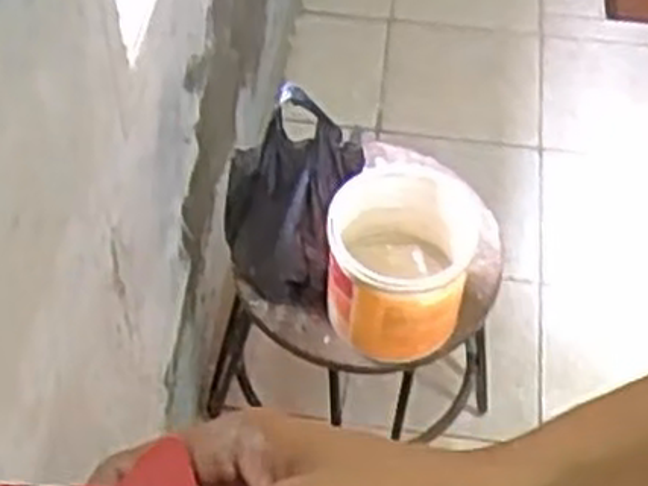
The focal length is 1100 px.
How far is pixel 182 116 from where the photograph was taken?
1321 millimetres

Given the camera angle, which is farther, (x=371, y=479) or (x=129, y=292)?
(x=129, y=292)

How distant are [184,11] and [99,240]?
0.403m

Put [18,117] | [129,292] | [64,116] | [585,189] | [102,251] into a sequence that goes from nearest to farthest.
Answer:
[18,117] → [64,116] → [102,251] → [129,292] → [585,189]

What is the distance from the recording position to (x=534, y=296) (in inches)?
73.08

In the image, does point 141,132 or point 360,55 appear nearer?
point 141,132

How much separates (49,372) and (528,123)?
1.365 metres

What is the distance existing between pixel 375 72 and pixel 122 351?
3.759ft

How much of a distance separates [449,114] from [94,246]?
1196mm

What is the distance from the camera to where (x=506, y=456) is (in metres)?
0.353

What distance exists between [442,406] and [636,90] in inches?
33.63

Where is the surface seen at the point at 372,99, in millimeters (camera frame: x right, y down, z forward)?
(94, -278, 2122)

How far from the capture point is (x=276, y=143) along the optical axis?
3.902 ft

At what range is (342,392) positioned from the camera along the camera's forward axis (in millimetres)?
1642

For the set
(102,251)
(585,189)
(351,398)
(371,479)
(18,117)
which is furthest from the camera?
(585,189)

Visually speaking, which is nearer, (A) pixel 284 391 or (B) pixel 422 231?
(B) pixel 422 231

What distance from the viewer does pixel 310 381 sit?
164.1 centimetres

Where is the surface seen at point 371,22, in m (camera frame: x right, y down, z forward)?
(0.096, -0.453, 2.240)

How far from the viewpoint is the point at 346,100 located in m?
2.117

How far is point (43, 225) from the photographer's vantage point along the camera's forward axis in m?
0.847

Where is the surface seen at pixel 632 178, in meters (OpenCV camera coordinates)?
(0.563, -0.119, 2.025)

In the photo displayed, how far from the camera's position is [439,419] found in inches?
63.19

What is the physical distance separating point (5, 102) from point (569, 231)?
4.544 ft
